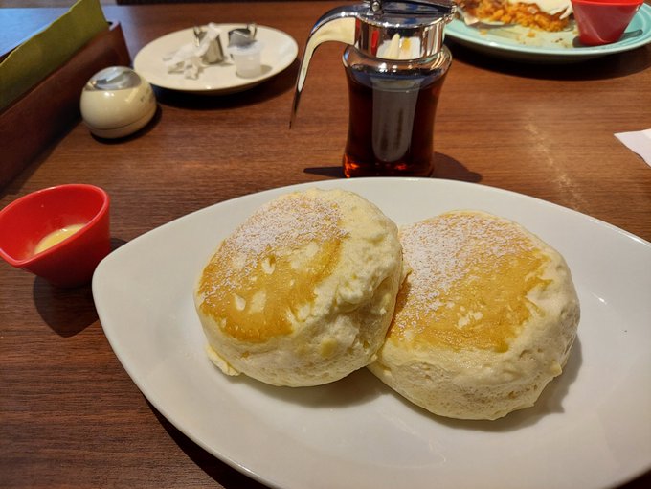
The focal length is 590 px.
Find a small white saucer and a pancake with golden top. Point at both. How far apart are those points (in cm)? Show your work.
Small white saucer: pixel (215, 72), depth ≈ 57.0 cm
Pancake with golden top: pixel (478, 316), depth ≈ 28.7 cm
Difference in the image plane ≈ 26.9 cm
Depth difference = 57.0 - 28.7 = 28.3 cm
Distance = √(difference in the image plane² + depth difference²) = √(26.9² + 28.3²) = 39.0 cm
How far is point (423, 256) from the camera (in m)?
0.32
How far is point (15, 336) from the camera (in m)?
0.35
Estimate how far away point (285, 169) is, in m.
0.47
